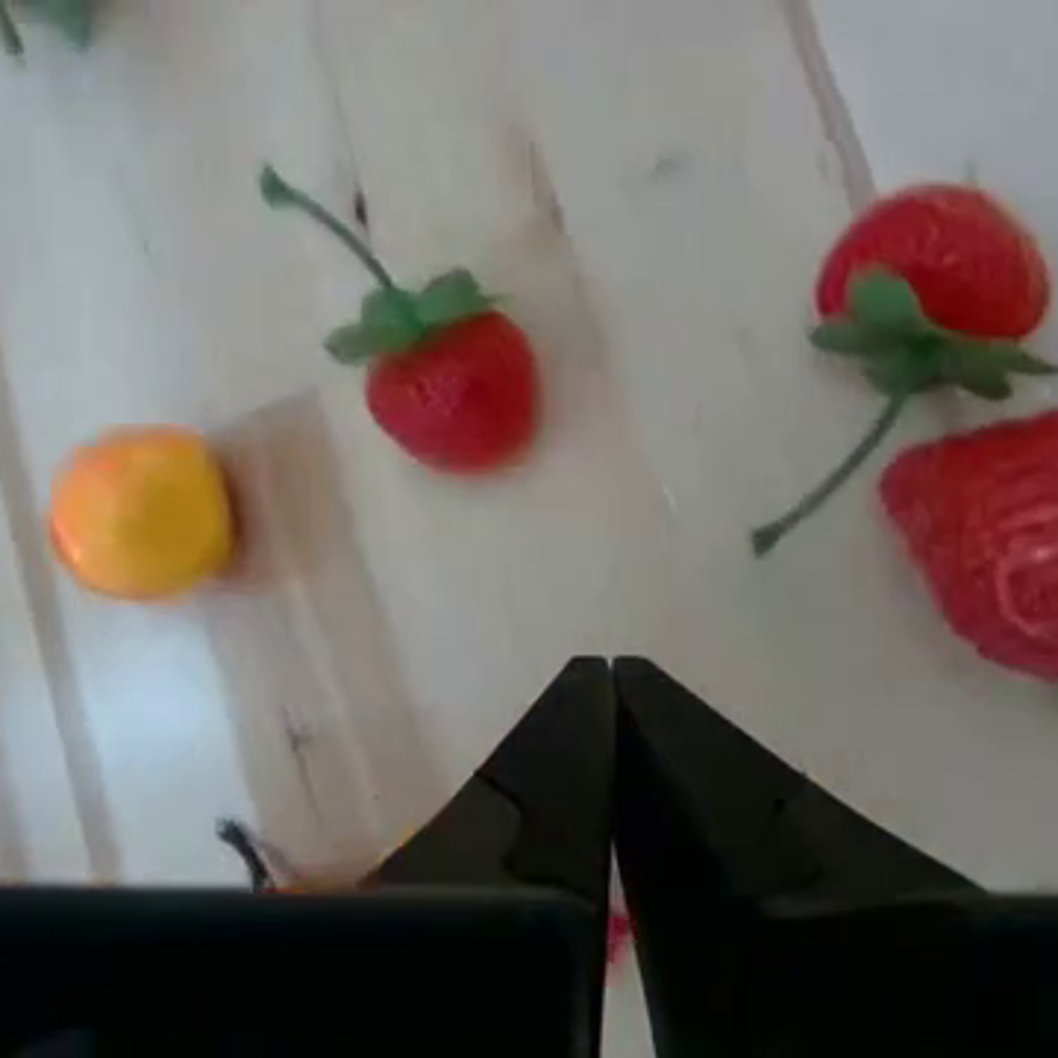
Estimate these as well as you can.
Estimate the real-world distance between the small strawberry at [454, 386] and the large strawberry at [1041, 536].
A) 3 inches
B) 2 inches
A
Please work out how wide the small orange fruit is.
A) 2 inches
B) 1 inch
B
